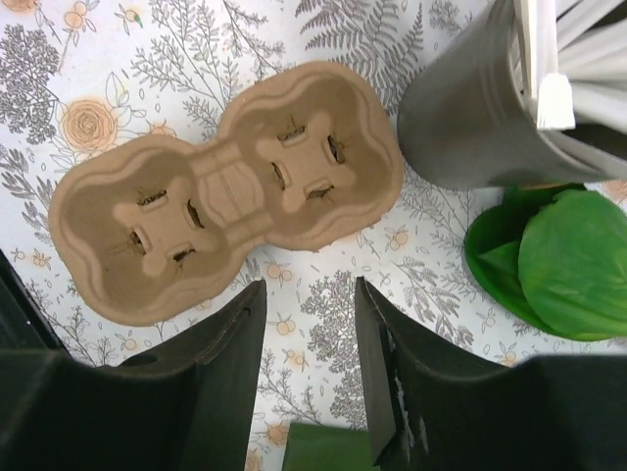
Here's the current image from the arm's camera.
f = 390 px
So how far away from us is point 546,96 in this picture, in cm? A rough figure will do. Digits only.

11

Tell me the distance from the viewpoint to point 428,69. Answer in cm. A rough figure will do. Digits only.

27

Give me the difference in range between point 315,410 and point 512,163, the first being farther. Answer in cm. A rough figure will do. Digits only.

13

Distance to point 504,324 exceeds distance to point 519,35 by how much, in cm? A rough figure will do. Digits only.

18

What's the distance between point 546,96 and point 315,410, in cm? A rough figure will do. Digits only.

29

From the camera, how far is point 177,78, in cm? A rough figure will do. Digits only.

29

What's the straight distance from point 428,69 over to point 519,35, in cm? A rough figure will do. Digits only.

12

